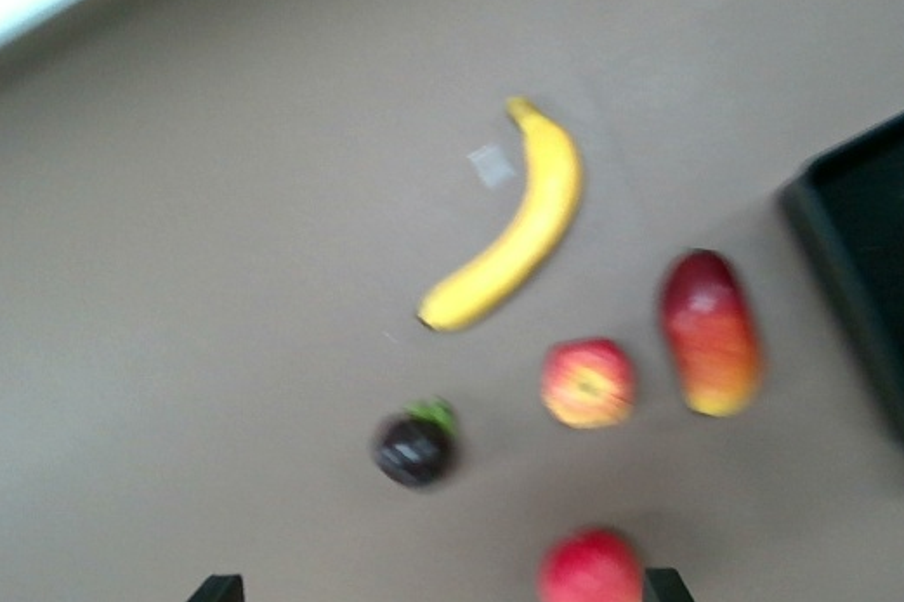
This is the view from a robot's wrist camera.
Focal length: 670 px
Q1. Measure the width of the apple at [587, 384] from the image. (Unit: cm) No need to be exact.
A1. 7 centimeters

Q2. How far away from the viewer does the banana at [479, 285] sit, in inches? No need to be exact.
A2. 20 inches

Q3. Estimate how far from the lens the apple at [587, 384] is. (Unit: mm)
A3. 479 millimeters

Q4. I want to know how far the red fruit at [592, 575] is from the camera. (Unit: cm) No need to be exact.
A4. 49 centimeters

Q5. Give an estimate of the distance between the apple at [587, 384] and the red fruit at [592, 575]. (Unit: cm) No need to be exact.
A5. 14 centimeters

